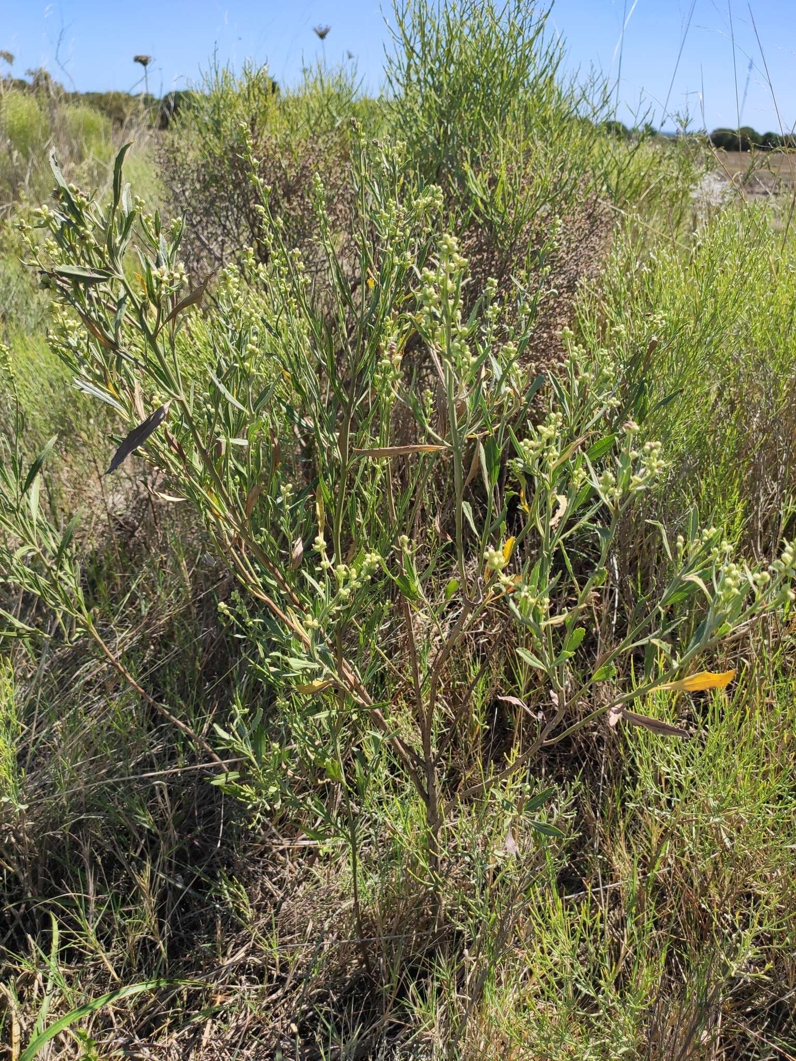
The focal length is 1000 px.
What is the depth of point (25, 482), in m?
0.916
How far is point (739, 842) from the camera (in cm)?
90.7
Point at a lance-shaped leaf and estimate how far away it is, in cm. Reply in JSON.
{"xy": [398, 450], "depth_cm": 76.2}
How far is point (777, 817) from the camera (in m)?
0.911
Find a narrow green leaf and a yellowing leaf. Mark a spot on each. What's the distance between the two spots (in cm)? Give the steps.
Narrow green leaf: at (119, 172), depth ≈ 68.5 cm
Yellowing leaf: at (700, 681), depth ≈ 71.3 cm
Difference in the image plane ≈ 54.1 cm
Depth difference = 71.3 - 68.5 = 2.8 cm
Total distance = sqrt(difference in the image plane^2 + depth difference^2) = sqrt(54.1^2 + 2.8^2) = 54.2 cm
